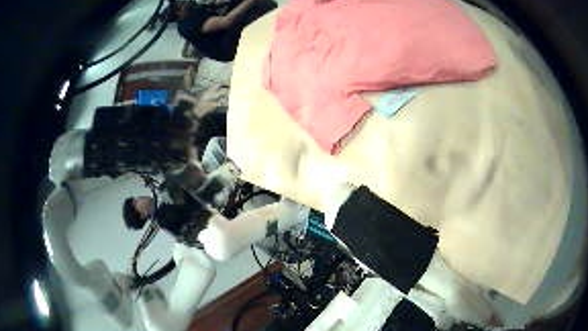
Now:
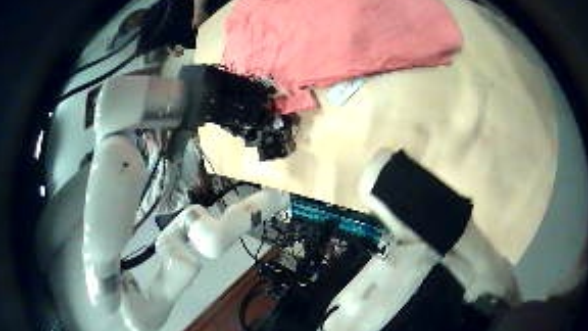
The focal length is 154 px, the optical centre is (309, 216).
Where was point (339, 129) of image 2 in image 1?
[374, 151]
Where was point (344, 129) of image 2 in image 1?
[378, 152]
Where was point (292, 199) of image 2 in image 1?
[310, 215]
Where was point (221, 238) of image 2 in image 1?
[232, 239]
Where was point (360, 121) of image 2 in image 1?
[395, 146]
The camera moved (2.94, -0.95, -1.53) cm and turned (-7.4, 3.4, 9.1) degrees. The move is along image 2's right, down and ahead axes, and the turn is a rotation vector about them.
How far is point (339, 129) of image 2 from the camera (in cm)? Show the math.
Match in image 1: (374, 151)
Lens distortion: too large to triangulate
Depth by eye ≈ 30.2 cm
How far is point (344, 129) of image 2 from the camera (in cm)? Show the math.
Match in image 1: (378, 152)
Lens distortion: too large to triangulate
Depth by eye ≈ 29.8 cm
